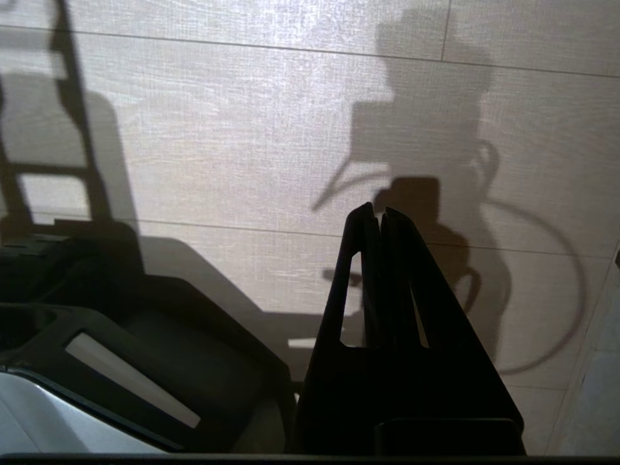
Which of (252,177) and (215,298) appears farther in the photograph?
(215,298)

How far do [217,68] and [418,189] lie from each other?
24.6cm

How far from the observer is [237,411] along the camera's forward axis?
0.40 metres

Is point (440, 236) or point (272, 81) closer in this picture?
point (272, 81)

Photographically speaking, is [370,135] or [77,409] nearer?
[77,409]

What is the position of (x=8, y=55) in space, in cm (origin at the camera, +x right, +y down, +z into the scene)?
(-30.4, -17.9, 45.3)

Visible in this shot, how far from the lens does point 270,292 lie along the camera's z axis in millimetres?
526

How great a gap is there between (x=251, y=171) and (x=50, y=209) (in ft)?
0.80

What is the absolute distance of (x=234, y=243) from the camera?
0.51 metres

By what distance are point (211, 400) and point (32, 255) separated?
22.9 centimetres

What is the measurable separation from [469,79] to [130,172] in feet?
1.24

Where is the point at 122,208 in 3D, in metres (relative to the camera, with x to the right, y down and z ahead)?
(-0.215, -0.027, 0.505)

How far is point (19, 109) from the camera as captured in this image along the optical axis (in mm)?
473

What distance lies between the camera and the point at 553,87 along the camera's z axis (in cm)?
40.3

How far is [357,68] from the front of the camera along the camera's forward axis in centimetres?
41.9

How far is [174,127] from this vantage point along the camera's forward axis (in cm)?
46.3

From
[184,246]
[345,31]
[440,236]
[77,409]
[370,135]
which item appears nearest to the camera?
[77,409]

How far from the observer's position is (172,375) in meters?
0.36

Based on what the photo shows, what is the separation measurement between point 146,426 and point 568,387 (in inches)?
20.58

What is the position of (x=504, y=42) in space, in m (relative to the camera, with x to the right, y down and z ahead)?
(0.191, -0.186, 0.394)

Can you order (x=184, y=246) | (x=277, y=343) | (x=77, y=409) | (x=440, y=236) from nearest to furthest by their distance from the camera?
1. (x=77, y=409)
2. (x=440, y=236)
3. (x=184, y=246)
4. (x=277, y=343)

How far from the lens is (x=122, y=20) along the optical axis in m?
0.43

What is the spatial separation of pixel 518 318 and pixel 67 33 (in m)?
0.59
